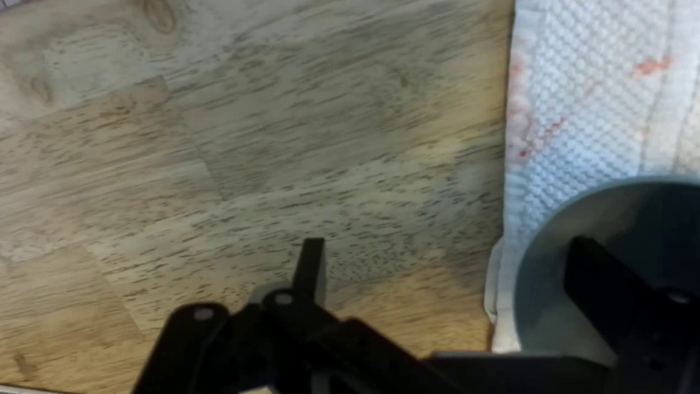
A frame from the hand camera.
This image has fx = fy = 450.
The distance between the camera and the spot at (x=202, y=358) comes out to 0.094 meters.
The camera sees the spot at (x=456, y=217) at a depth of 0.218 meters.
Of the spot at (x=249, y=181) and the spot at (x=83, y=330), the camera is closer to the spot at (x=249, y=181).
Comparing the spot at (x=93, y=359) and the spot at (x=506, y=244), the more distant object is the spot at (x=93, y=359).
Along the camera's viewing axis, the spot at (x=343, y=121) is 0.202 meters out.
